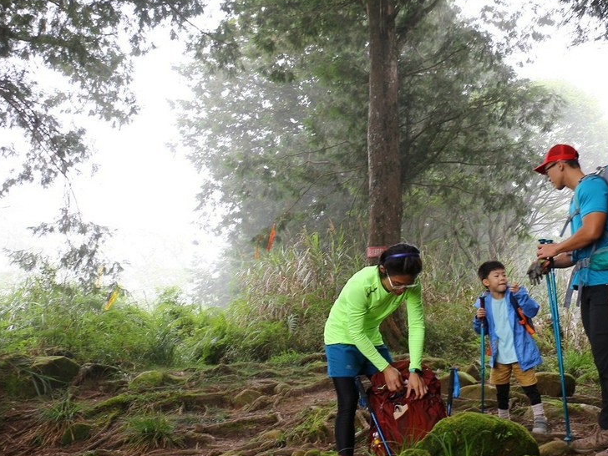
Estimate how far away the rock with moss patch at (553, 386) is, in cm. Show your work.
Endpoints: (537, 383), (575, 386)
Real span: about 37.4 cm
Span in the image = sqrt((575 - 537)^2 + (386 - 383)^2) = 38 px
Focal length: about 630 px
Depth = focal length * real span / span in the image = 630 * 37.4 / 38 = 620.1 cm
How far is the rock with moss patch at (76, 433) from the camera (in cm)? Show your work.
Endpoints: (60, 436), (92, 428)
Real span: about 33.3 cm
Span in the image = sqrt((92 - 60)^2 + (436 - 428)^2) = 33 px
Depth = focal length * real span / span in the image = 630 * 33.3 / 33 = 635.7 cm
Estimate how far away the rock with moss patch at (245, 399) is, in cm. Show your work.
Endpoints: (234, 407), (258, 391)
Real span: about 34.1 cm
Span in the image = sqrt((258 - 234)^2 + (407 - 391)^2) = 29 px
Depth = focal length * real span / span in the image = 630 * 34.1 / 29 = 740.8 cm
